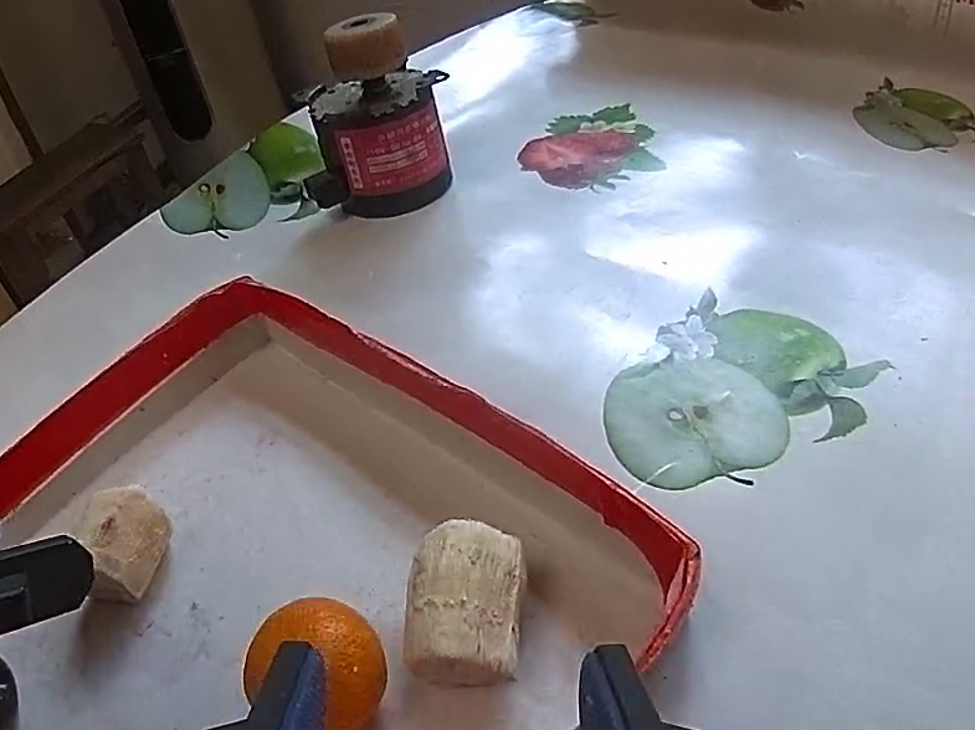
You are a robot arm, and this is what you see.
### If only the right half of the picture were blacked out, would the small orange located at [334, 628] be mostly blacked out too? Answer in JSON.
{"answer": "no"}

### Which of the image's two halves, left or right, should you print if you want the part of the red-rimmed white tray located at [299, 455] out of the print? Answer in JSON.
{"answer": "right"}

